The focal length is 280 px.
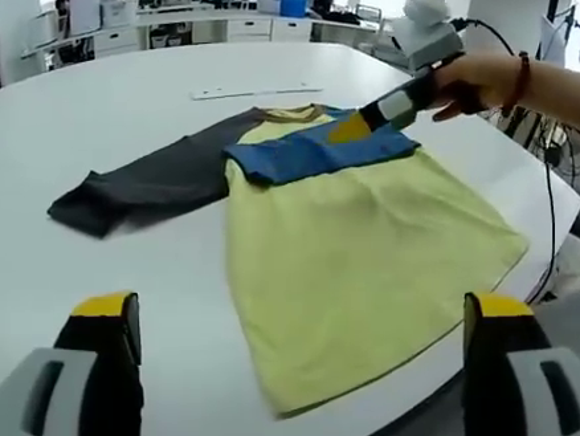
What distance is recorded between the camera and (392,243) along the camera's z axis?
0.283m

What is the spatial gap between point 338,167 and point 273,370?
0.841 feet

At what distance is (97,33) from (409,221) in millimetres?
2455

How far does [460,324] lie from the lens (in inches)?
8.43

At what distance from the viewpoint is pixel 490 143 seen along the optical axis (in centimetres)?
49.7

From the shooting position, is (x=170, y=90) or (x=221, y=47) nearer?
(x=170, y=90)

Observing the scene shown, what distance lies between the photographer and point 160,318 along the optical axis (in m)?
0.205

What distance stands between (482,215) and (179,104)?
0.554 m

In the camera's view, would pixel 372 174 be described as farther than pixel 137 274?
Yes

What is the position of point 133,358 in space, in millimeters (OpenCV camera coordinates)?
(-53, 49, 76)

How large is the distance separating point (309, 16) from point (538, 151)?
99.07 inches

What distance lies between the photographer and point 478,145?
0.482m

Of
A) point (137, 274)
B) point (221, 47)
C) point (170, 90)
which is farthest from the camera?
point (221, 47)

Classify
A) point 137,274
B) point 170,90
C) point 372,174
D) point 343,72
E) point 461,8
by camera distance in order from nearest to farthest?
1. point 137,274
2. point 372,174
3. point 170,90
4. point 343,72
5. point 461,8

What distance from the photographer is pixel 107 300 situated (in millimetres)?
88

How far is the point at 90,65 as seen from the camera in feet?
2.302

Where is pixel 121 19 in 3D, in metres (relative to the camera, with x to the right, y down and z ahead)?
(-1.381, -1.512, 1.501)

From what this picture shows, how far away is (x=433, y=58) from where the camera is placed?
23.2 centimetres

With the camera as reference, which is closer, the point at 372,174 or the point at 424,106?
the point at 424,106

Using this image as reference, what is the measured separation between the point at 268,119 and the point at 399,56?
2.650m

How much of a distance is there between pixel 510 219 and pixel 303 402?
0.368m

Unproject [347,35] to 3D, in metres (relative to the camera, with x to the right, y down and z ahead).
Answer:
(0.632, -1.990, 2.561)

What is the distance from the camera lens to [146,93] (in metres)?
0.514
